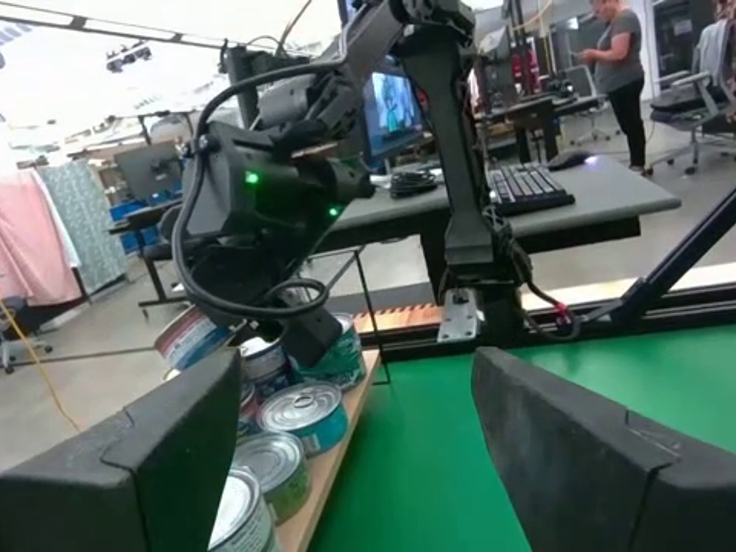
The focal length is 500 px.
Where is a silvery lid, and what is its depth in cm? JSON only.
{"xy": [304, 404], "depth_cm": 48.3}
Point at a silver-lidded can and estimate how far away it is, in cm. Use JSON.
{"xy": [270, 451], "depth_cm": 41.9}
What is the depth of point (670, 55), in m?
4.387
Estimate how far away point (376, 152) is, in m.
1.003
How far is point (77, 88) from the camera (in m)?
5.132
